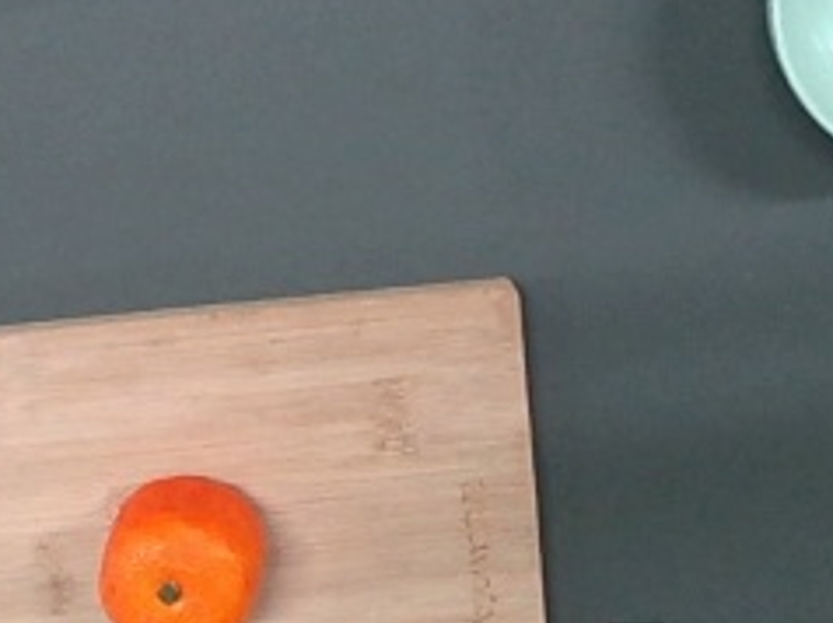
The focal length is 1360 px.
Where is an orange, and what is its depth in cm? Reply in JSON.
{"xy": [183, 565], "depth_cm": 53.8}
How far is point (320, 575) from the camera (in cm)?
59.5
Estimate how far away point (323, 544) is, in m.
0.592
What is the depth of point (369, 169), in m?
0.577
